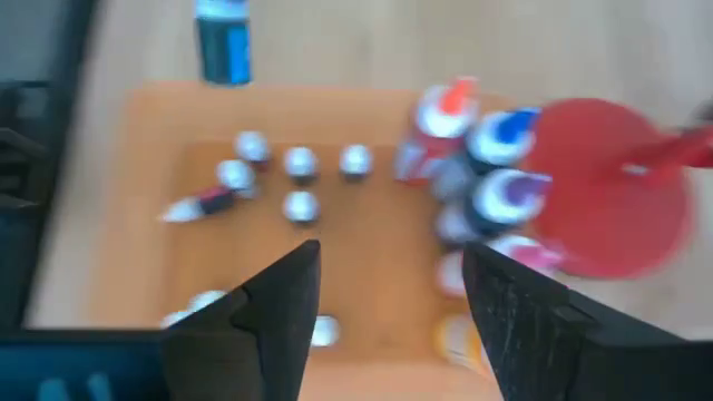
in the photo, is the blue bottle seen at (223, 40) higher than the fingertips yes
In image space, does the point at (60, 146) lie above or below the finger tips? above
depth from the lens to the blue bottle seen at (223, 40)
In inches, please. about 5 inches
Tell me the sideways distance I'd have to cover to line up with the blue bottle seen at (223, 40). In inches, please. left: 2 inches
